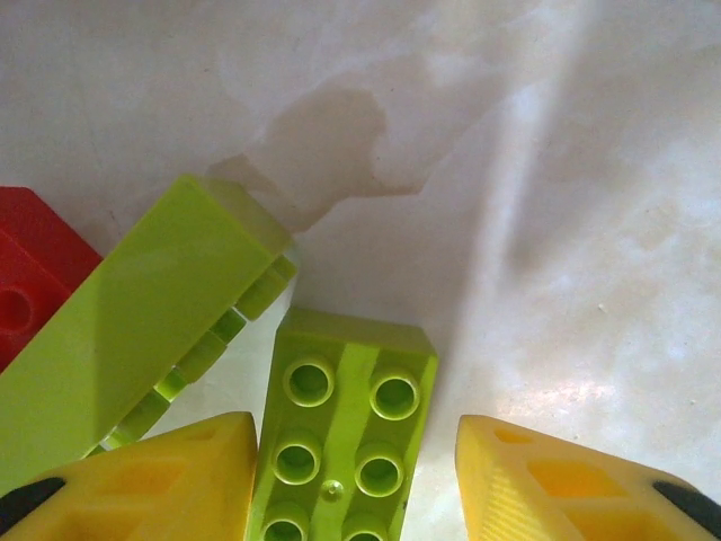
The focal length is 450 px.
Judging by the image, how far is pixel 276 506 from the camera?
90 mm

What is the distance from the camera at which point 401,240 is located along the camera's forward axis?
10.0 centimetres

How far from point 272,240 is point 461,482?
6.2 cm

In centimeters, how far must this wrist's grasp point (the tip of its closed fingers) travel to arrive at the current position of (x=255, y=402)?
2.7

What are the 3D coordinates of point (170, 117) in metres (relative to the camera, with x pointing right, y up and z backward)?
(-0.039, 0.034, -0.095)

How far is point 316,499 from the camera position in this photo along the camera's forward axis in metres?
0.091

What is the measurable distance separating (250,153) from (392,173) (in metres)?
0.031

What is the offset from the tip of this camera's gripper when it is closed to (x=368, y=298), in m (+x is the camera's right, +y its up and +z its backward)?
(0.003, 0.029, -0.008)

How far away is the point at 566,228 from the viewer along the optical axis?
10.0cm

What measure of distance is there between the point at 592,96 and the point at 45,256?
117 millimetres

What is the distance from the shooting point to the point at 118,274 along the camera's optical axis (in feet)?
0.234

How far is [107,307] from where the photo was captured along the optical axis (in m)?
0.072

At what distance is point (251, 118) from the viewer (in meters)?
0.096

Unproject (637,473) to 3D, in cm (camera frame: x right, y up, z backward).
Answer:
(4.3, -3.0, -6.6)

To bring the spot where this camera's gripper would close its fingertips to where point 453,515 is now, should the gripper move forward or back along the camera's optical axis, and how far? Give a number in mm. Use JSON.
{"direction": "forward", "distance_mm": 17}

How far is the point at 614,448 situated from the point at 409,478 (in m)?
0.056

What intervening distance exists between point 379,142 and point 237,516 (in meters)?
0.079

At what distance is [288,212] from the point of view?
99 millimetres

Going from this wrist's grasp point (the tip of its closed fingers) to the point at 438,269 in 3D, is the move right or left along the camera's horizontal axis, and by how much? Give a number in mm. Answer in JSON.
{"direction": "right", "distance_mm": 19}

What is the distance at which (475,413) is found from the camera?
107 millimetres

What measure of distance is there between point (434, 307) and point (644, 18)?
0.251 ft

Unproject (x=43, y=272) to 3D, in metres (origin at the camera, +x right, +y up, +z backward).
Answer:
(-0.058, 0.000, -0.082)
